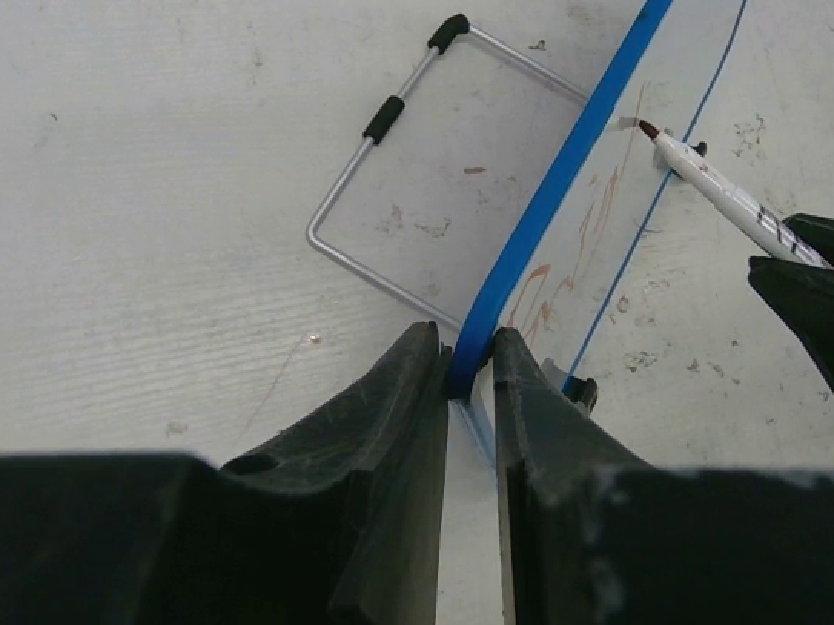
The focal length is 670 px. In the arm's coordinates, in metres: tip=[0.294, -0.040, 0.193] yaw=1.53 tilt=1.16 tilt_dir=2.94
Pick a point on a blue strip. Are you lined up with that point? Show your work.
Blue strip: at (518, 252)
Spot straight below the gripper: (355, 389)
Error right in the image ≈ 0.003 m
Error up in the image ≈ 0.015 m
Image right, in the arm's axes = (cos(yaw), sin(yaw)) = (cos(1.53), sin(1.53)) = (0.041, 0.999)
Image up, in the arm's axes = (-sin(yaw), cos(yaw)) = (-0.999, 0.041)
Move = error right × image right + error up × image up = 0.003 × (0.041, 0.999) + 0.015 × (-0.999, 0.041) = (-0.015, 0.004) m
New position = tip + move = (0.294, -0.040) + (-0.015, 0.004) = (0.279, -0.036) m
Length of the move = √((-0.015)² + 0.004²) = 0.016 m
Lined up (within 0.02 m)? 0.016 < 0.02, so yes
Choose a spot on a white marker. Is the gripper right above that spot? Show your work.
White marker: at (730, 198)
Spot straight below the gripper: (355, 389)
Error right in the image ≈ 0.086 m
Error up in the image ≈ 0.050 m
Image right, in the arm's axes = (cos(yaw), sin(yaw)) = (cos(1.53), sin(1.53)) = (0.041, 0.999)
Image up, in the arm's axes = (-sin(yaw), cos(yaw)) = (-0.999, 0.041)
Move = error right × image right + error up × image up = 0.086 × (0.041, 0.999) + 0.050 × (-0.999, 0.041) = (-0.046, 0.088) m
New position = tip + move = (0.294, -0.040) + (-0.046, 0.088) = (0.248, 0.048) m
Length of the move = √((-0.046)² + 0.088²) = 0.099 m
Lined up (within 0.02 m)? 0.099 ≥ 0.02, so no
